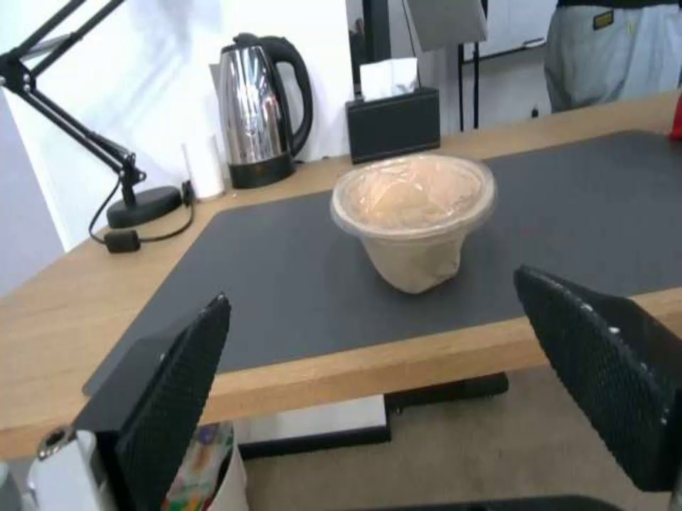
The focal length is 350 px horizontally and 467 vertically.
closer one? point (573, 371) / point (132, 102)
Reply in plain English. It's point (573, 371).
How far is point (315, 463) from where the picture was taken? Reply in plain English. It's 1139 millimeters away.
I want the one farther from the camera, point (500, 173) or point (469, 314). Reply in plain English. Point (500, 173), I'd say.
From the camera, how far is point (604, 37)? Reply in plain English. The depth is 1054 millimeters.
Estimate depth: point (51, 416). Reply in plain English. It's 248 millimeters away.
